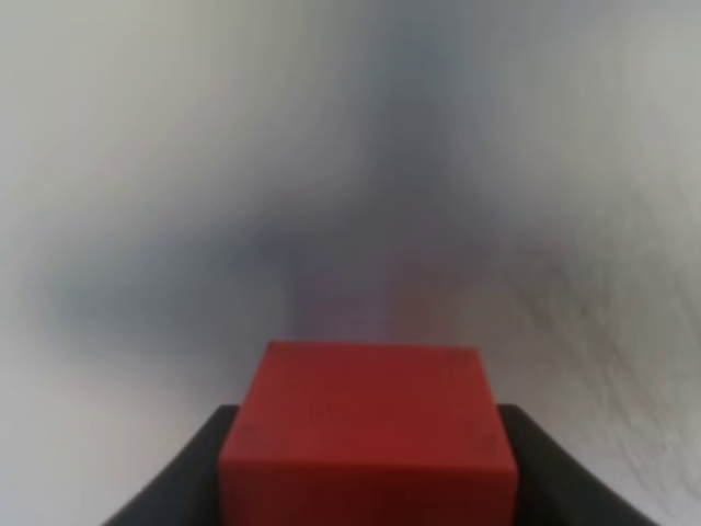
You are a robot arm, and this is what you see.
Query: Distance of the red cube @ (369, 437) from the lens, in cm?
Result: 9.6 centimetres
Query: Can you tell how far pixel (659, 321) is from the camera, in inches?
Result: 5.8 inches
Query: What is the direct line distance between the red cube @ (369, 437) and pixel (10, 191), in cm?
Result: 10.2 centimetres
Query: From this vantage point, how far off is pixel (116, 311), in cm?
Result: 15.6 centimetres
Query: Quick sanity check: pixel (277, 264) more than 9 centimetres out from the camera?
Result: Yes
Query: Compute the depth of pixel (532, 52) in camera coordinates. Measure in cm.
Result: 13.1 centimetres
